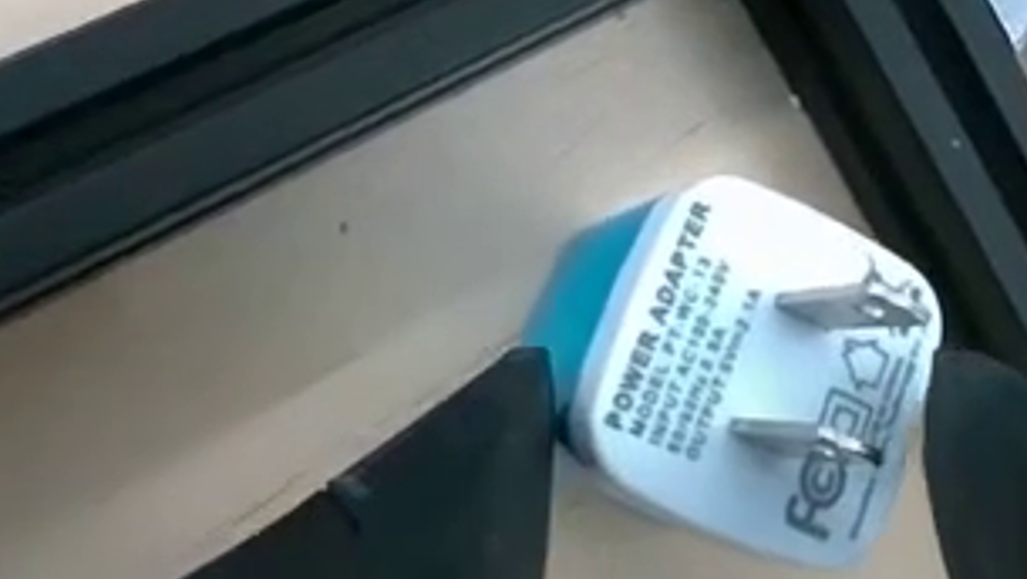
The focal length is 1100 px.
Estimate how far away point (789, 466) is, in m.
0.100
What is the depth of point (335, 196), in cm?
12.8
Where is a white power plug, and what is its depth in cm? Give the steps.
Position in the image: (742, 368)
Endpoints: (660, 514), (812, 209)
Span in pixels = sqrt((812 - 660)^2 + (514 - 209)^2) = 341 px
True span: about 3.1 cm
Depth = focal length * true span / span in pixels = 1100 * 3.1 / 341 = 10.0 cm
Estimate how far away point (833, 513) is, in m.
0.101
